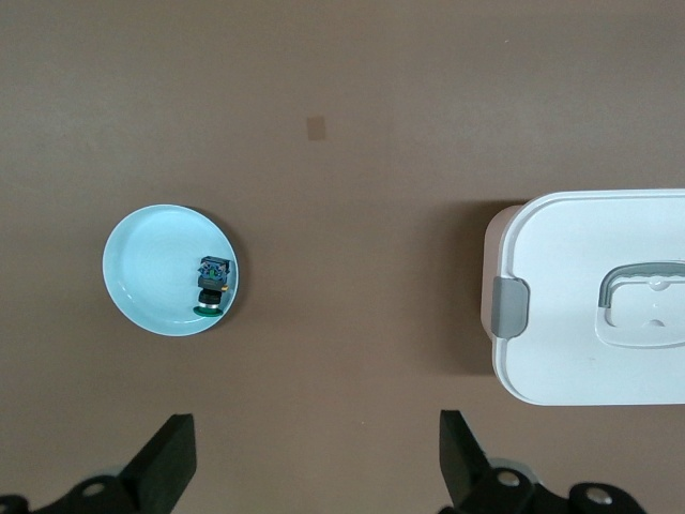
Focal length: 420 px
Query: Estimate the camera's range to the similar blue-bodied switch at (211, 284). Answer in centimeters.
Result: 55.4 cm
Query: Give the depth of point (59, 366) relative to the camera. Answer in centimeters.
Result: 61.3 cm
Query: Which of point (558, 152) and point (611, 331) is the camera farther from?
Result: point (558, 152)
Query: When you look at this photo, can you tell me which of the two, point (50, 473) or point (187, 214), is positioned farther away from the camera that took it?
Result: point (50, 473)
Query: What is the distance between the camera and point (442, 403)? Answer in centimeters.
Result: 62.5 cm
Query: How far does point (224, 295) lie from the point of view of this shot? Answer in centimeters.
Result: 57.5 cm
